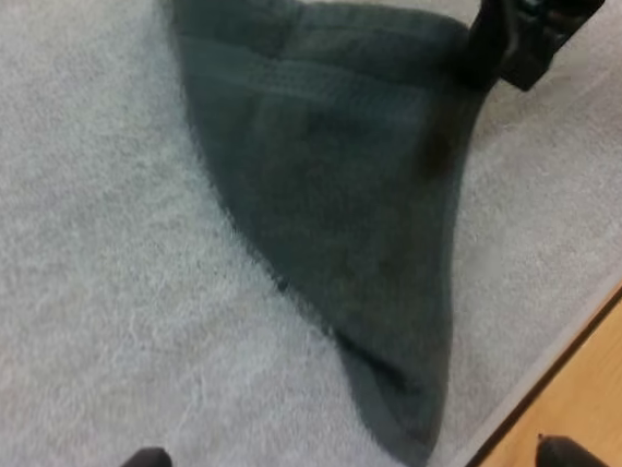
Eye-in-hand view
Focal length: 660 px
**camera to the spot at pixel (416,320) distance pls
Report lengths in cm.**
Around 35.2 cm.

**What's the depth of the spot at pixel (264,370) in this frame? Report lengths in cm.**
It's 33.4 cm away.

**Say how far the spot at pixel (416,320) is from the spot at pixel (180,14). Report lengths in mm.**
229 mm

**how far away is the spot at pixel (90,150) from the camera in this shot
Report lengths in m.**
Close to 0.364 m.

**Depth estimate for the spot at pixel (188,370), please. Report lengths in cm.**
About 32.7 cm.

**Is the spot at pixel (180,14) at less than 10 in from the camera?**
No.

